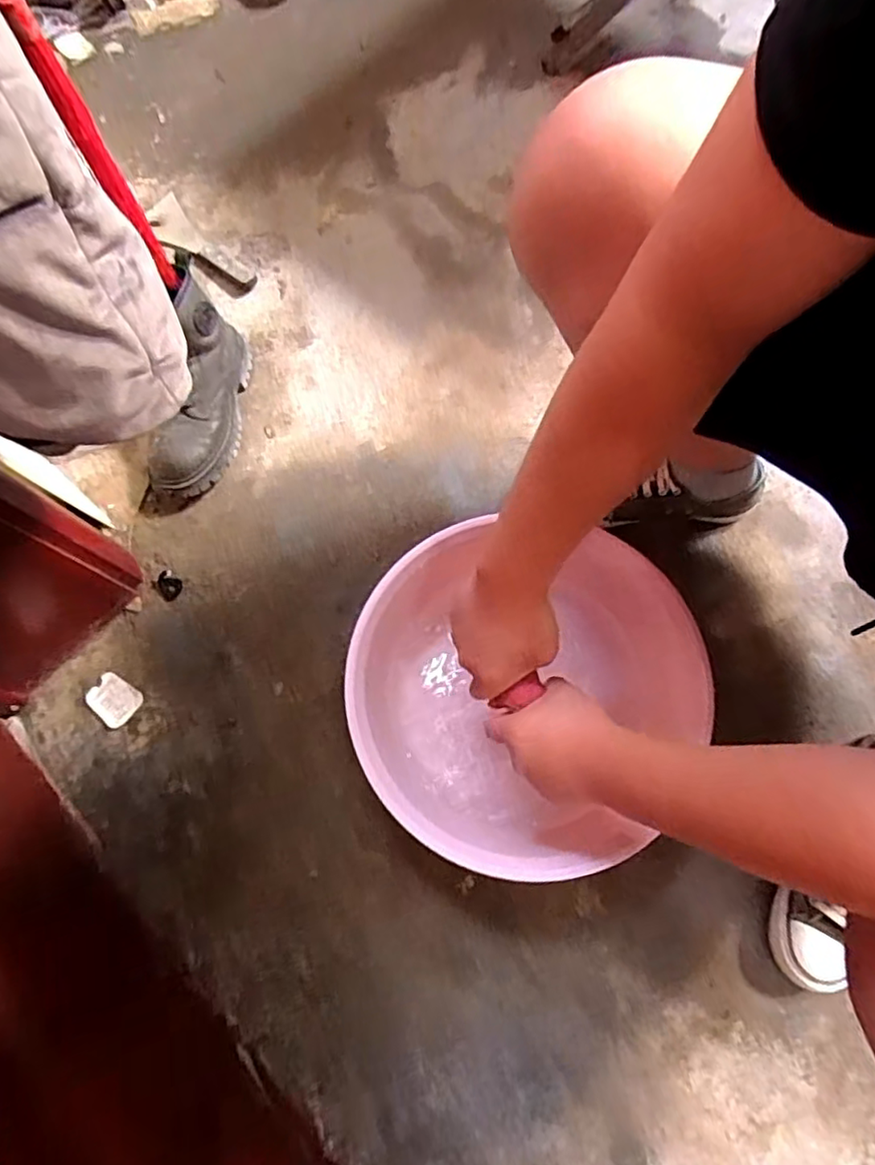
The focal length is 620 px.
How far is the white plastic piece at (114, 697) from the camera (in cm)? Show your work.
Edge pixels: (91, 687), (129, 721)
Physical span: about 6.2 cm
Apparent span = sqrt((129 - 91)^2 + (721 - 687)^2) = 51 px
Distance = focal length * physical span / apparent span = 620 * 6.2 / 51 = 75.4 cm
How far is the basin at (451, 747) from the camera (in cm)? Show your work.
Edge pixels: (342, 696), (714, 696)
Physical span: about 40.7 cm
Apparent span = 714 - 342 = 372 px
Distance = focal length * physical span / apparent span = 620 * 40.7 / 372 = 67.8 cm
